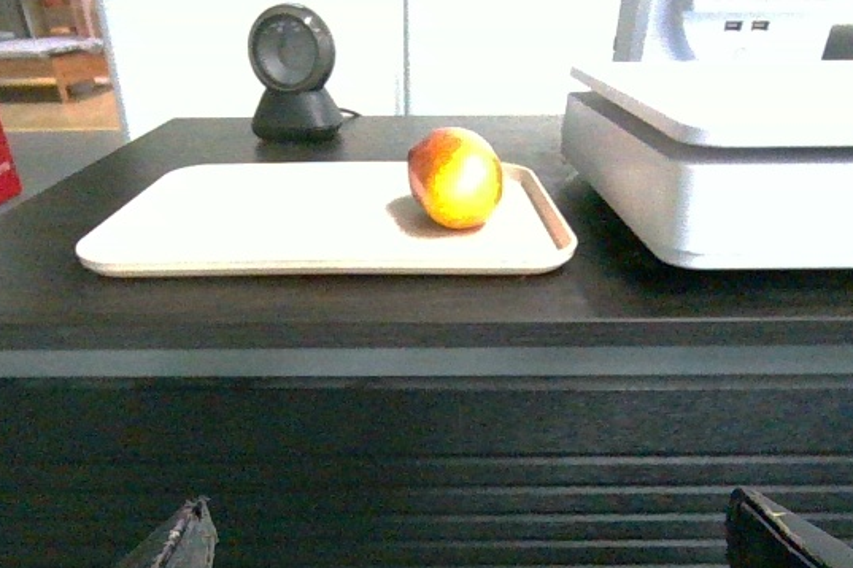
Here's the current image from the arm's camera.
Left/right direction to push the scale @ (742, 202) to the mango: left.
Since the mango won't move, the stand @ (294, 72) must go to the right in the image to meet it.
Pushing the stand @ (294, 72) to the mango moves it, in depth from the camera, closer
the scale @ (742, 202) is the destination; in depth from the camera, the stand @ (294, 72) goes closer
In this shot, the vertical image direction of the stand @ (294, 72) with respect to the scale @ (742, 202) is up.
